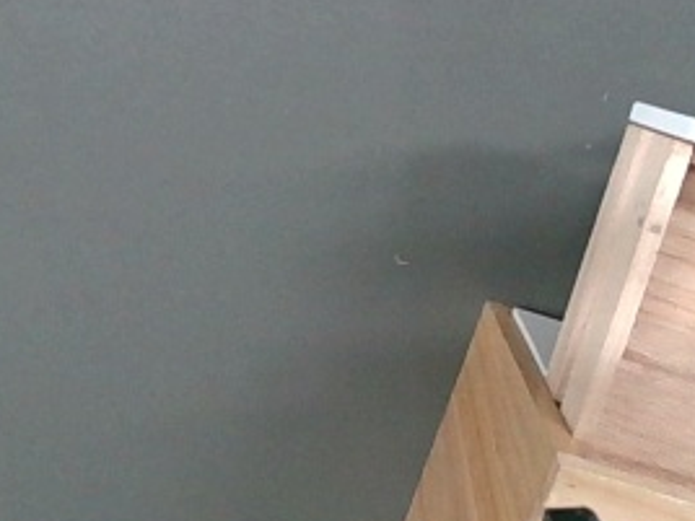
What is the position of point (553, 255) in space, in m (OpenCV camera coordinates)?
(0.119, -0.004, 0.587)

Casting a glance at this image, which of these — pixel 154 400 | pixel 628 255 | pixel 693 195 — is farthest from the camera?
pixel 154 400

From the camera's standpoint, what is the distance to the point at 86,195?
0.577 m

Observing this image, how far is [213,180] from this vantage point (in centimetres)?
57.5

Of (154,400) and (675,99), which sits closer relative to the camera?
(675,99)

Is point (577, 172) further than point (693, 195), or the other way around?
point (577, 172)

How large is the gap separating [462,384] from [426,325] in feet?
0.132

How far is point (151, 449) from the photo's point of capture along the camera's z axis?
0.619m

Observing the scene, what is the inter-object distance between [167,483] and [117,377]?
74 millimetres

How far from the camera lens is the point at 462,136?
0.569 meters

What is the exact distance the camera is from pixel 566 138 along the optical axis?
0.570m

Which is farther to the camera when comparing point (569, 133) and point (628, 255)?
point (569, 133)

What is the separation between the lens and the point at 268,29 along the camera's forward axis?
553mm

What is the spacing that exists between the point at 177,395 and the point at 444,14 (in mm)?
274

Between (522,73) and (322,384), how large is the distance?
0.217m

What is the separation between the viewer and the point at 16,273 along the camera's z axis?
1.935ft

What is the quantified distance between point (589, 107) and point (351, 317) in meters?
0.182

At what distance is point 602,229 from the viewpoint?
0.451 m

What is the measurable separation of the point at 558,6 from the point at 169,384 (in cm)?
31.5

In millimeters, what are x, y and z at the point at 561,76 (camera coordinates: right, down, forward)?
(119, -103, 560)

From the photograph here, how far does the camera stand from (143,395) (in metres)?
0.610

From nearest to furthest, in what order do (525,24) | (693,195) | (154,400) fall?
(693,195), (525,24), (154,400)

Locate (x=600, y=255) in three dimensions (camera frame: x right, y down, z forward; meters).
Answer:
(0.111, -0.003, 0.446)
